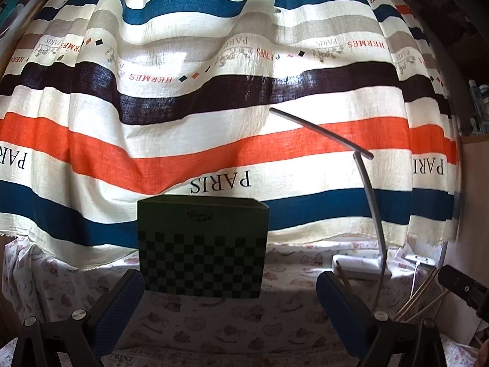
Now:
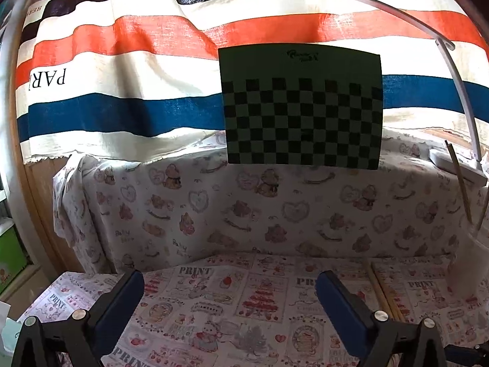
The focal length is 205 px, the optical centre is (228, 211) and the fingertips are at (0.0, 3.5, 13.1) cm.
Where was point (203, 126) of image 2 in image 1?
[128, 245]
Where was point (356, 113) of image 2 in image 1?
[239, 260]
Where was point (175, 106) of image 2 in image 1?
[106, 229]
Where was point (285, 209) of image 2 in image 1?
[187, 321]
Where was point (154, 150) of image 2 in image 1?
[89, 260]
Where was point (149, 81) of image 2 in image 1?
[87, 203]
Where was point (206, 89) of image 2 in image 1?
[132, 214]
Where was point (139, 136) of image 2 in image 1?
[78, 245]
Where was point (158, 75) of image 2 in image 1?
[94, 200]
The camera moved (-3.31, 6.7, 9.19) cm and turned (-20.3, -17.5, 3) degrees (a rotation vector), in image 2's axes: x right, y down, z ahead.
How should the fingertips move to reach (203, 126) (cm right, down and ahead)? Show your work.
In image 1: (128, 245)
Lens distortion: too large to triangulate
Estimated depth ≈ 28.5 cm
Right of the camera ≈ -3.7 cm
Down from the camera ≈ -12.7 cm
Offset = (right, down, depth) - fingertips = (-3.7, -12.7, 28.5) - (0.0, 3.5, 13.1) = (-3.7, -16.2, 15.4) cm
If I closed now, would that point be between the fingertips? no
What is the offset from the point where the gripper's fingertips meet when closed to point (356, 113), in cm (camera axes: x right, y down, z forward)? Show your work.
In image 1: (239, 260)
Lens distortion: too large to triangulate
Estimated depth ≈ 16.0 cm
Right of the camera ≈ 12.9 cm
Down from the camera ≈ -9.9 cm
Offset = (right, down, depth) - fingertips = (12.9, -9.9, 16.0) - (0.0, 3.5, 13.1) = (12.9, -13.4, 2.9) cm
If I closed now, would that point be between the fingertips? no
